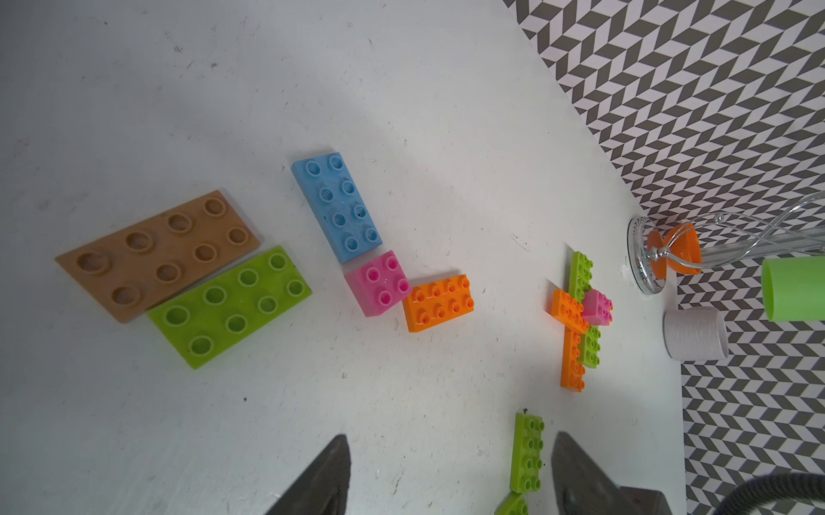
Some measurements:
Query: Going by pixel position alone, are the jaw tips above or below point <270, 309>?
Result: Below
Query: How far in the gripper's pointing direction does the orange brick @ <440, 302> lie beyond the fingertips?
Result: Approx. 14.0 centimetres
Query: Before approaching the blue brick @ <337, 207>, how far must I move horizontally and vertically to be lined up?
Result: Left 6.5 centimetres, up 3.7 centimetres
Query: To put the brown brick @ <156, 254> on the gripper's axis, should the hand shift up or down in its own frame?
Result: Up
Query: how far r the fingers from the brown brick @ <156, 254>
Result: Approx. 15.2 centimetres
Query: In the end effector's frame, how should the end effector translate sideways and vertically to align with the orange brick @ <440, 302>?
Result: Right 0.6 centimetres, down 4.0 centimetres
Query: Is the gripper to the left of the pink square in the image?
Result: Nope
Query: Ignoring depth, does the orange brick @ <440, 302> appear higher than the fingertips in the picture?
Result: Yep
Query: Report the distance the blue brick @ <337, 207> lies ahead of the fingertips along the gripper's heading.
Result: Approx. 13.2 centimetres
